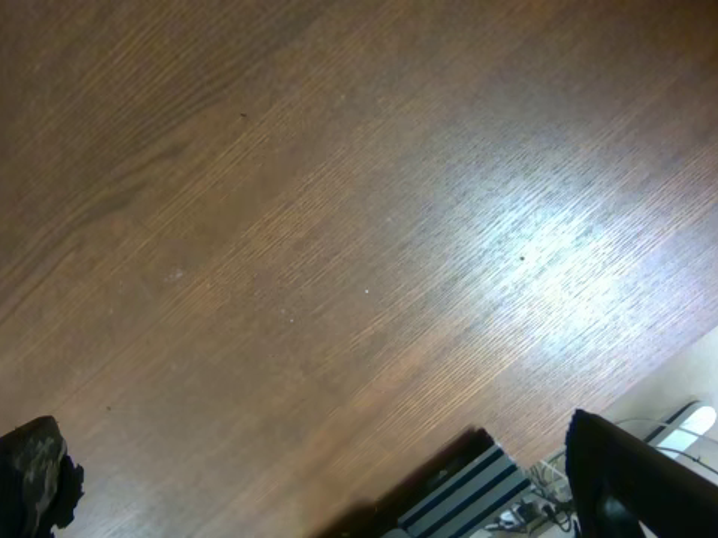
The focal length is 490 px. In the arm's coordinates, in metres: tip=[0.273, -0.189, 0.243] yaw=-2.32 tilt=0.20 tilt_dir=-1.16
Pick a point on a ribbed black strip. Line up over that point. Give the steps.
Ribbed black strip: pixel (433, 502)
Where the gripper would land: (270, 229)
Gap right in the picture ~ 0.129 m
Gap up in the picture ~ -0.225 m
Picture right, in the arm's axes = (cos(yaw), sin(yaw)) = (cos(-2.32), sin(-2.32)) = (-0.681, -0.732)
Picture up, in the arm's axes = (-sin(yaw), cos(yaw)) = (0.732, -0.681)
Move = gap right * picture right + gap up * picture up = 0.129 * (-0.681, -0.732) + (-0.225) * (0.732, -0.681) = (-0.253, 0.059) m
New position = tip + move = (0.273, -0.189) + (-0.253, 0.059) = (0.020, -0.130) m
Length of the move = sqrt((-0.253)**2 + 0.059**2) = 0.260 m
Lined up to begin with (within 0.02 m)? 0.260 >= 0.02, so no
